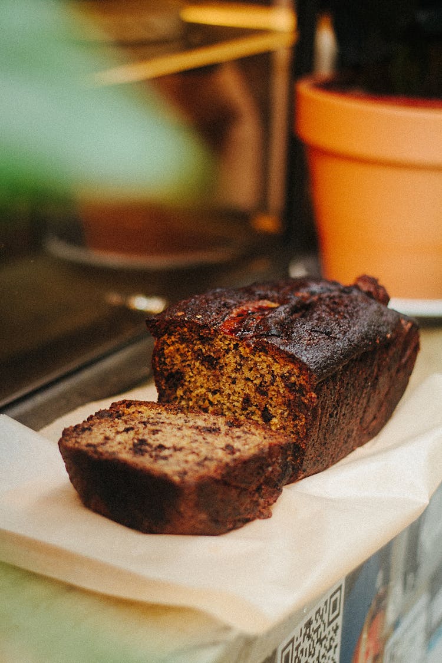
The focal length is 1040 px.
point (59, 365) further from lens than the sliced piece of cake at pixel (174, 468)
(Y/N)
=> Y.
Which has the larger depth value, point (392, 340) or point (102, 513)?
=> Point (392, 340).
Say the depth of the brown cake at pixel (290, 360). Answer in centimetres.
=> Approximately 57.6 cm.
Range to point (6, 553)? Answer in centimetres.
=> Approximately 51.5 cm.
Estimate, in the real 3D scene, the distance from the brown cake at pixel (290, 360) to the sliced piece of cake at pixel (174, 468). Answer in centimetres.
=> Approximately 10.0 cm.
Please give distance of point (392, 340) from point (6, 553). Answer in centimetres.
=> Approximately 27.3 cm.
